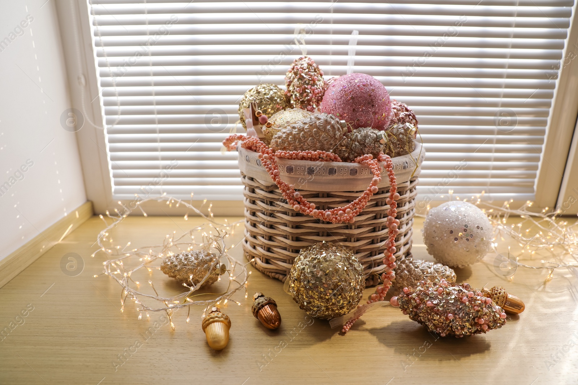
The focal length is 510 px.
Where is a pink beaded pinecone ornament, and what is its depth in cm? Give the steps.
Location: (449, 308)
Edges: (392, 298), (505, 320)
Apparent span = √((505 − 392)² + (320 − 298)²) = 115 px
Actual span ≈ 10.6 cm
Distance = focal length × actual span ÷ apparent span = 510 × 10.6 ÷ 115 = 47.0 cm
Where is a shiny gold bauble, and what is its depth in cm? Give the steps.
Location: (326, 280)
Edges: (297, 256), (357, 305)
Apparent span = √((357 − 297)² + (305 − 256)²) = 77 px
Actual span ≈ 7.3 cm
Distance = focal length × actual span ÷ apparent span = 510 × 7.3 ÷ 77 = 48.4 cm
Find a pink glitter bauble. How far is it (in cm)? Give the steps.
Location: (358, 101)
Edges: (326, 90), (391, 112)
Apparent span = √((391 − 326)² + (112 − 90)²) = 69 px
Actual span ≈ 7.3 cm
Distance = focal length × actual span ÷ apparent span = 510 × 7.3 ÷ 69 = 54.0 cm
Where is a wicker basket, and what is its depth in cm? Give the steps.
Location: (306, 230)
Edges: (245, 216), (414, 208)
Apparent span = √((414 − 245)² + (216 − 208)²) = 169 px
Actual span ≈ 18.0 cm
Distance = focal length × actual span ÷ apparent span = 510 × 18.0 ÷ 169 = 54.3 cm
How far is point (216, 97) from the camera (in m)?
0.739
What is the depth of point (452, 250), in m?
0.586
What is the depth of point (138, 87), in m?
0.737
